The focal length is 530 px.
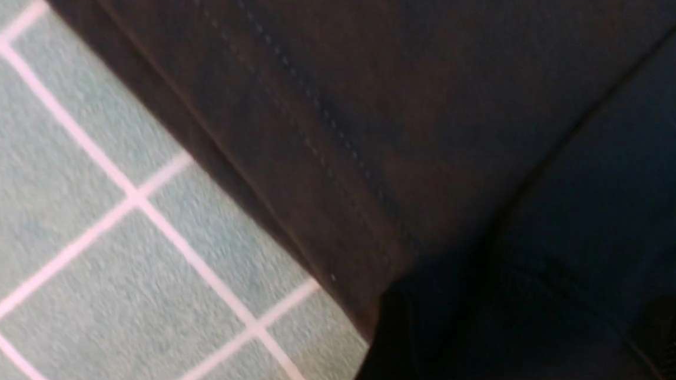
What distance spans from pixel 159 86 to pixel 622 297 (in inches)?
4.37

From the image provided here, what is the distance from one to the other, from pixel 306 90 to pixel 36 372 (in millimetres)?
91

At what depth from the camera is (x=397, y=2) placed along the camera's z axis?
109mm

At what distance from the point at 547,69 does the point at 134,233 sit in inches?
3.77

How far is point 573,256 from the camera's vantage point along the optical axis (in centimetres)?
11.8

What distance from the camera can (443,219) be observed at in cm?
11.7

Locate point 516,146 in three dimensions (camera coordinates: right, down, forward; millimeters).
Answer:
(39, -10, 115)

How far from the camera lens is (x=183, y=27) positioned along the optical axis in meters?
0.11

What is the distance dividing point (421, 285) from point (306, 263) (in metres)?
0.03

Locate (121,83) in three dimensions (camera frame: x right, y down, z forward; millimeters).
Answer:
(-45, -22, 111)

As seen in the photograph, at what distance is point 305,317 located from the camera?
124mm

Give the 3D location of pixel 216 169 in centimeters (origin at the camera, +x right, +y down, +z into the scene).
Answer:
(-2.6, -0.4, 11.5)

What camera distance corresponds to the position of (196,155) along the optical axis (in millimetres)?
114

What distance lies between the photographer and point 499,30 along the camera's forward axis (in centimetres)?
11.0

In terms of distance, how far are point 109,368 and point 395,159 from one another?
83 mm

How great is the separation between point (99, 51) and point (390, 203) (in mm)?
68

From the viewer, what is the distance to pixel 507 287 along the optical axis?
0.391 feet

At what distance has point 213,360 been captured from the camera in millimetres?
126
